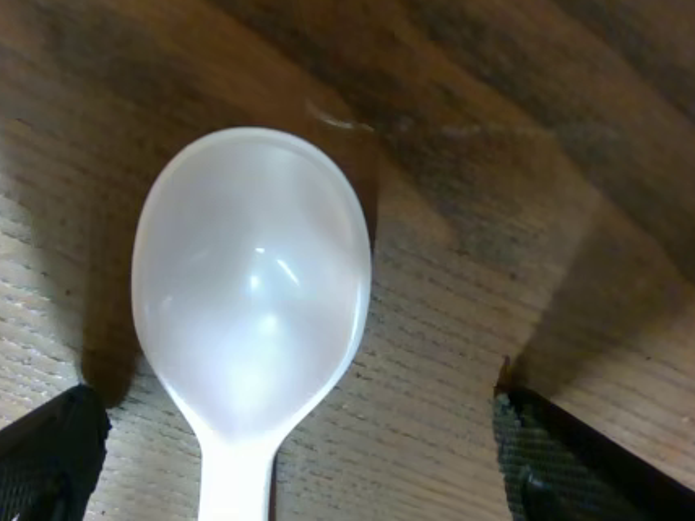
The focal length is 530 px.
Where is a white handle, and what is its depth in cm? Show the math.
Position in the image: (234, 469)
Edges: (202, 483), (270, 487)
Apparent span = √((270 − 202)² + (487 − 483)²) = 68 px
True span ≈ 1.3 cm
Depth = focal length × true span / apparent span = 530 × 1.3 / 68 = 10.1 cm
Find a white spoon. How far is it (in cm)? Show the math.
Position in the image: (252, 242)
Edges: (135, 324), (362, 324)
Apparent span = 362 − 135 = 227 px
True span ≈ 3.5 cm
Depth = focal length × true span / apparent span = 530 × 3.5 / 227 = 8.2 cm
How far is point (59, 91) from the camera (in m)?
0.07
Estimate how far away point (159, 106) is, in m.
0.07
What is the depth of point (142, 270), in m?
0.08
